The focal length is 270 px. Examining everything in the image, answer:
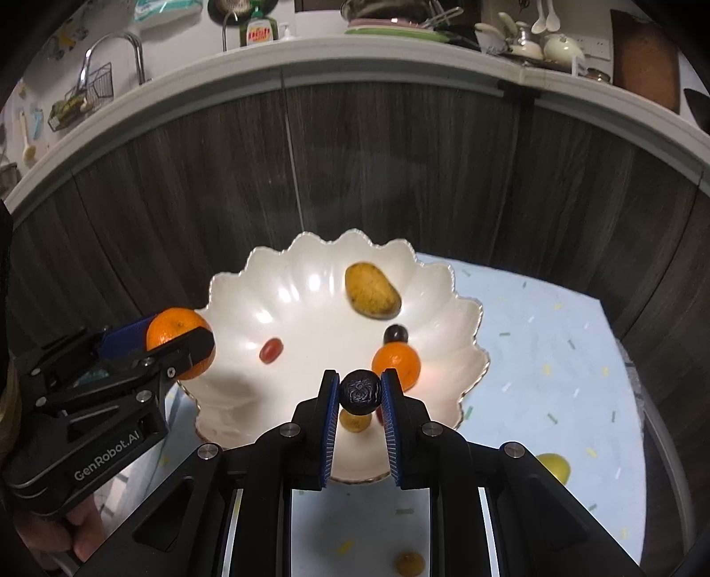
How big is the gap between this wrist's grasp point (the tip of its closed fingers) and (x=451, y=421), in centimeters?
8.6

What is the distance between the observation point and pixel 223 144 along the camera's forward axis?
0.32 meters

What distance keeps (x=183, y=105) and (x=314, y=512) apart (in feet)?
1.67

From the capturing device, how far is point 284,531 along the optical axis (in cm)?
4.5

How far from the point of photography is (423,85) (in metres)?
0.33

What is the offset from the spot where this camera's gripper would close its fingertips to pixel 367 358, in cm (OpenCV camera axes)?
(0.8, 1.8, 14.8)

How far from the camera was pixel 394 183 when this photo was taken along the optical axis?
44.2 cm

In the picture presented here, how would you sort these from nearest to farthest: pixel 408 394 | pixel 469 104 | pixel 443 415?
pixel 443 415 < pixel 408 394 < pixel 469 104

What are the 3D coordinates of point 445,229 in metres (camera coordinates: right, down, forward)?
(0.182, -0.159, 0.540)

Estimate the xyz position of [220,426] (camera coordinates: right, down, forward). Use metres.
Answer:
(-0.109, 0.095, 0.181)

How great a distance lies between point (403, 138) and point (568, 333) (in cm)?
38.6

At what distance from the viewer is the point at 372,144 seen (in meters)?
0.38

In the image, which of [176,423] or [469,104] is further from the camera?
[469,104]

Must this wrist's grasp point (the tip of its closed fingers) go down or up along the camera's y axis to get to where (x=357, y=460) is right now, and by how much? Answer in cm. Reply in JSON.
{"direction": "down", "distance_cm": 8.3}

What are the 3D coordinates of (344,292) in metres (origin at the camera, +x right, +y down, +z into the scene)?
(-0.018, -0.016, 0.337)

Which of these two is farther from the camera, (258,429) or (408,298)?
(408,298)

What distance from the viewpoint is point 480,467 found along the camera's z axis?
0.07 meters

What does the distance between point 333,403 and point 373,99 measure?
0.42m

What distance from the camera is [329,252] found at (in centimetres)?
33.6

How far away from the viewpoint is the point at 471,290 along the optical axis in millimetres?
347

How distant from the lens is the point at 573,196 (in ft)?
1.10

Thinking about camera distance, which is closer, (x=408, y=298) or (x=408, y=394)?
(x=408, y=394)

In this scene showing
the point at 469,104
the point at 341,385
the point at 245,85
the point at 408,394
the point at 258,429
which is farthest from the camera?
the point at 469,104

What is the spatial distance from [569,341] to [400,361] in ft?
0.79

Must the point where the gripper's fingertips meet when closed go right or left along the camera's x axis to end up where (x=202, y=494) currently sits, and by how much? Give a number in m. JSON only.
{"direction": "left", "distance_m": 0.040}

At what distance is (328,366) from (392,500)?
145mm

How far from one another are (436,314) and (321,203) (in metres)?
0.28
